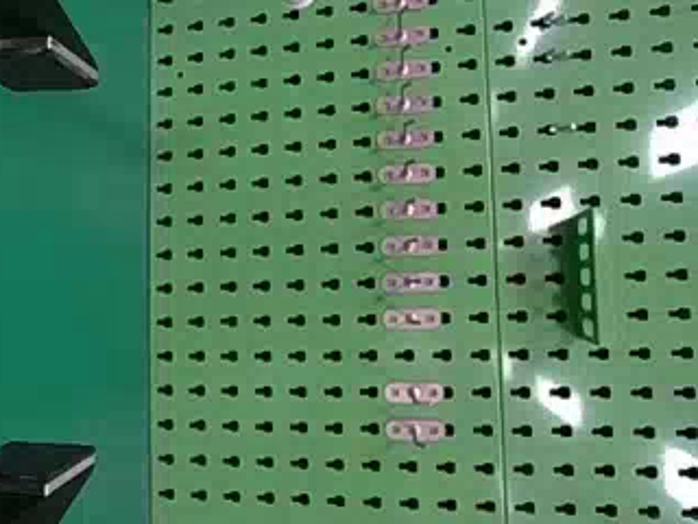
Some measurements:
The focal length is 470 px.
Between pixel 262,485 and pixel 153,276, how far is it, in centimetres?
My estimate is 34.4 cm.
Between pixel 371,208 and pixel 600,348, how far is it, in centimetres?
My estimate is 35.6 cm.
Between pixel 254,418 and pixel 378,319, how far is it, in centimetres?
My estimate is 22.7 cm.
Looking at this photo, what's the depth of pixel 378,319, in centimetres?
65.4 cm, roughly.
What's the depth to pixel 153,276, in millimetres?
About 694 mm.
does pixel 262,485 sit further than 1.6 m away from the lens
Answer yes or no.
No.
